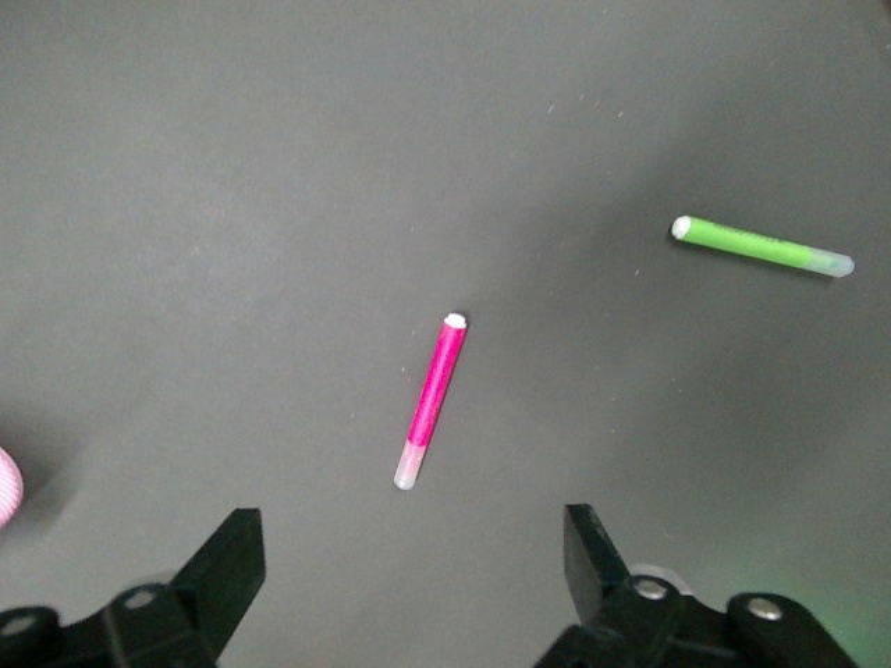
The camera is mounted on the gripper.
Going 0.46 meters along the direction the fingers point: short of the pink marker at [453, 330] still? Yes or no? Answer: No
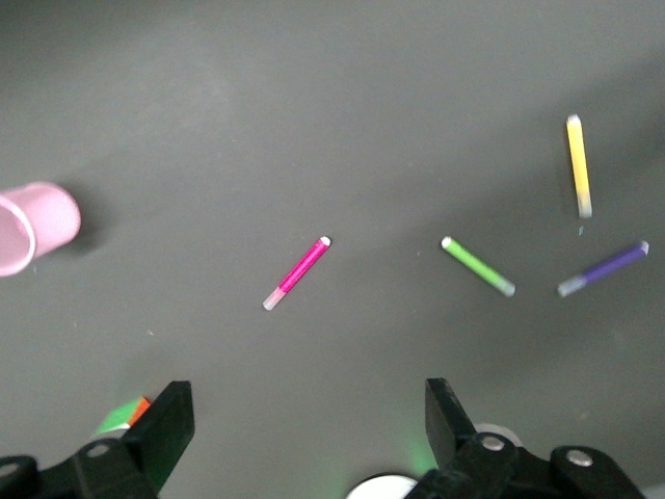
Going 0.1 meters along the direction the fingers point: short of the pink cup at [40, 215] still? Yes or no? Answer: Yes
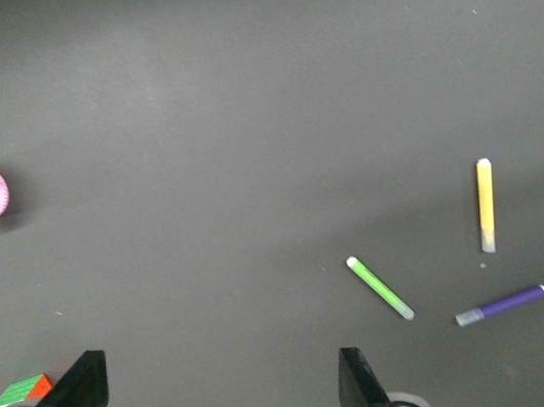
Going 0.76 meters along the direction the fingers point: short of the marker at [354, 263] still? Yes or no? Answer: No
